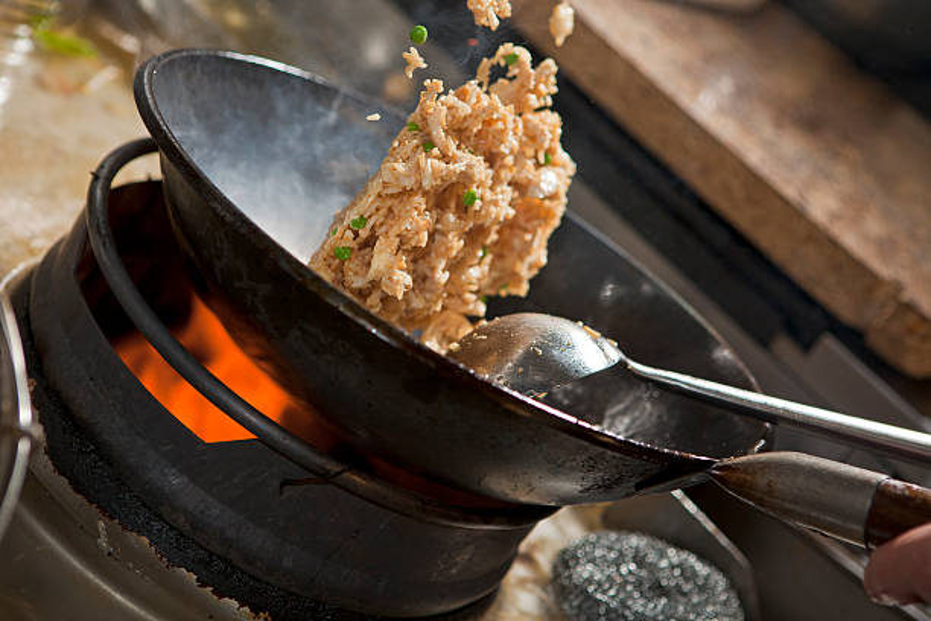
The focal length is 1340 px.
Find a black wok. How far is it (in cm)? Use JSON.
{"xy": [368, 366], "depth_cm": 62.3}
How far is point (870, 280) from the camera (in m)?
1.024
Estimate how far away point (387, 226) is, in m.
0.700
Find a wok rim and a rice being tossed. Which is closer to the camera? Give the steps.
Wok rim: at (379, 323), depth ≈ 60.3 cm
Rice being tossed: at (457, 204), depth ≈ 72.3 cm
Depths: 60.3 < 72.3
Answer: wok rim
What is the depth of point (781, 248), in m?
1.072
